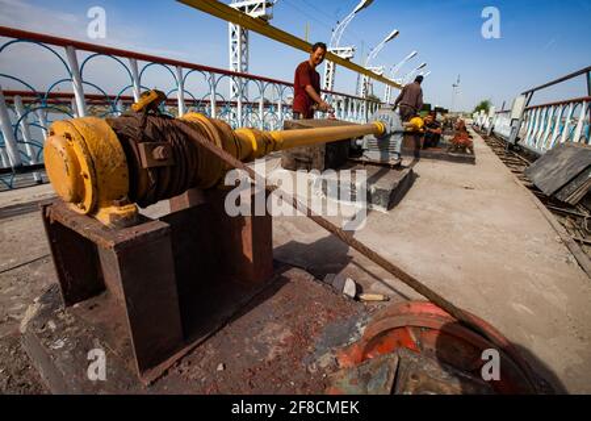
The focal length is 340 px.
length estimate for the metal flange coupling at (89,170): 0.358m
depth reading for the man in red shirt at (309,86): 3.640m
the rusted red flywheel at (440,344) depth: 1.154m
